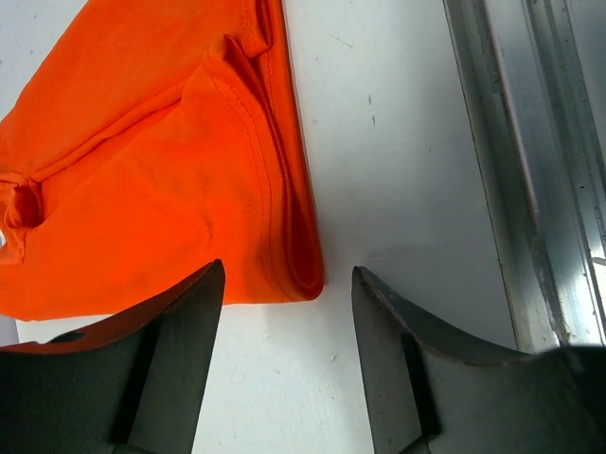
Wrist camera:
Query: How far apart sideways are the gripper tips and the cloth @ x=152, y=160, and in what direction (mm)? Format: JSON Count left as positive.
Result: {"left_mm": 85}
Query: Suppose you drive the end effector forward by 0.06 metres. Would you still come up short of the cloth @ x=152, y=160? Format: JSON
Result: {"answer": true}
